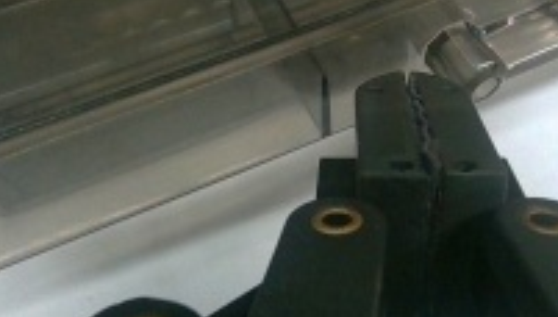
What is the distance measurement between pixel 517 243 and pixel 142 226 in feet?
0.44

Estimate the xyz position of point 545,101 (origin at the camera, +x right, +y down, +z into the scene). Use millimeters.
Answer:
(89, -19, 191)

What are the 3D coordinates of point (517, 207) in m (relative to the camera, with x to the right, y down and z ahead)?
(0.031, 0.006, 0.075)

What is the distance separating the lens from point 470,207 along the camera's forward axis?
0.08 meters

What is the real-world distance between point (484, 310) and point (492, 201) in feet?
0.05

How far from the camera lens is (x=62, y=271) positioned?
180 millimetres

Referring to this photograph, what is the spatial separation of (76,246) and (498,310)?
0.14 m

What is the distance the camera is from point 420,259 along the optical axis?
80 mm

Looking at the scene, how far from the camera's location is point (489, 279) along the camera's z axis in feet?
0.24

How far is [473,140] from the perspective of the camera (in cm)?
8.4

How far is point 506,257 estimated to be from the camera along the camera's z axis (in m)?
0.07

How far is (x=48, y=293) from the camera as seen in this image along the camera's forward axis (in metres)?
0.18

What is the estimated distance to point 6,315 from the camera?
175mm

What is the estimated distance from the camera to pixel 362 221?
74 millimetres

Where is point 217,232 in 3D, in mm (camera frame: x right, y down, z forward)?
(-17, 21, 180)
